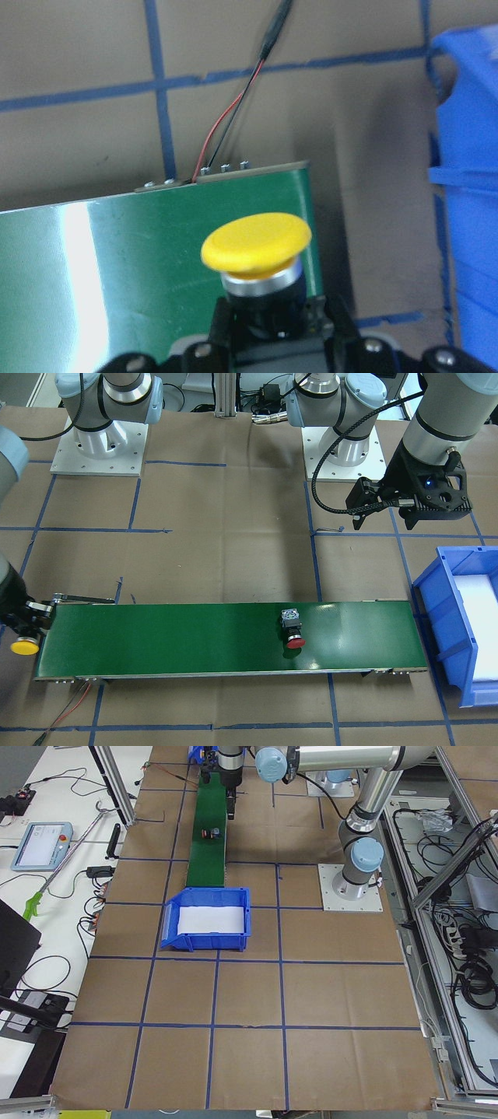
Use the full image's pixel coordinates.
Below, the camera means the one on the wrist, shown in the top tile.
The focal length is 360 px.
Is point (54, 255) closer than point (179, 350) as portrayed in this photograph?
No

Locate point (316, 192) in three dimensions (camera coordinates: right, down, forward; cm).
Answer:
(5.9, 0.6, 32.7)

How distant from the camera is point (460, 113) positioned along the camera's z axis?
275mm

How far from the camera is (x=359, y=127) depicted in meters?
0.322

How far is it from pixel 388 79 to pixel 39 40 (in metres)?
0.307

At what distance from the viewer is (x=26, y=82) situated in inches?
12.42

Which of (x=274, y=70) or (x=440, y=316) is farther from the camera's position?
(x=440, y=316)

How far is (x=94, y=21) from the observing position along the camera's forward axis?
1.022ft

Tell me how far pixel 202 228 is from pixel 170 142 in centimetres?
10.0

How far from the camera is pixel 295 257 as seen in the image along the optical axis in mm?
143

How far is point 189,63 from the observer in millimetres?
315

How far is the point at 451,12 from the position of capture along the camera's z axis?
0.314 metres

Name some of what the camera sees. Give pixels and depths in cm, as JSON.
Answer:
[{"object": "yellow cap", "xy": [256, 245], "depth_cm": 14.0}]

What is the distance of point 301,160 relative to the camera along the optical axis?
1.063 feet

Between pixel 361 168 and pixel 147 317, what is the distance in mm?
217

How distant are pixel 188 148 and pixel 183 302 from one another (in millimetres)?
132

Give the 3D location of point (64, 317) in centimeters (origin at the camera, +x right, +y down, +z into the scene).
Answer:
(-13.6, 9.6, 26.4)

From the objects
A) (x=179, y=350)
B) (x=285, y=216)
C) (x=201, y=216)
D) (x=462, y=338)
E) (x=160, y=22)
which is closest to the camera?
(x=285, y=216)
